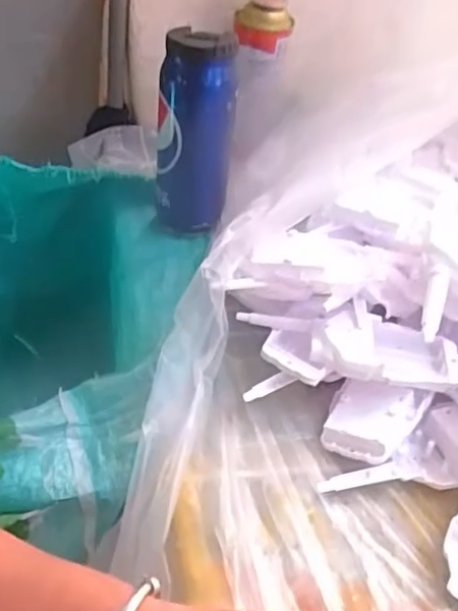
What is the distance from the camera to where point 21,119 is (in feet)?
3.456

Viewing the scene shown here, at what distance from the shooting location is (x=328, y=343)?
477 mm

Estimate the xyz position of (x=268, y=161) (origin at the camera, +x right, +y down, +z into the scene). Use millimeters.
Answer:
(38, -145, 644)

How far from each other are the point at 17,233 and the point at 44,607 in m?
0.547

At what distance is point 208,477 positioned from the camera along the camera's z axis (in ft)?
1.418

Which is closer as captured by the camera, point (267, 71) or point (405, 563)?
point (405, 563)

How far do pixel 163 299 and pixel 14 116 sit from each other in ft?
2.164

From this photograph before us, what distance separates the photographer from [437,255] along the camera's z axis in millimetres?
480

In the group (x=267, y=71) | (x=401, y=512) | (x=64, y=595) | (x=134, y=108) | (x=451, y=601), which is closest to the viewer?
(x=64, y=595)

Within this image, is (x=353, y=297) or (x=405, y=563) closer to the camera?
(x=405, y=563)

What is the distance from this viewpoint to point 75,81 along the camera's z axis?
0.987 m

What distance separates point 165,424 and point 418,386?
7.40 inches

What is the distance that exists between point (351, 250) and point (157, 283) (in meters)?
0.171

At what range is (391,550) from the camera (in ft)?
1.377

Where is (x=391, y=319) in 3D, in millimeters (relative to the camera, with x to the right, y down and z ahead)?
(128, 11, 517)

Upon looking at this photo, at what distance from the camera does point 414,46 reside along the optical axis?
0.659 metres

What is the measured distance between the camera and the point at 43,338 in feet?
2.855

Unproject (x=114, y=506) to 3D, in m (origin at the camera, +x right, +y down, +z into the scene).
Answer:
(-0.079, 0.137, 0.430)

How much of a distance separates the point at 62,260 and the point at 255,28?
1.154 feet

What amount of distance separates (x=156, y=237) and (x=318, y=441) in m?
0.260

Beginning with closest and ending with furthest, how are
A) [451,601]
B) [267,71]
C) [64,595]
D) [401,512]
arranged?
[64,595] < [451,601] < [401,512] < [267,71]

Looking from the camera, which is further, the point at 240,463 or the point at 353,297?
the point at 353,297

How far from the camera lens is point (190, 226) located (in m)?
0.622
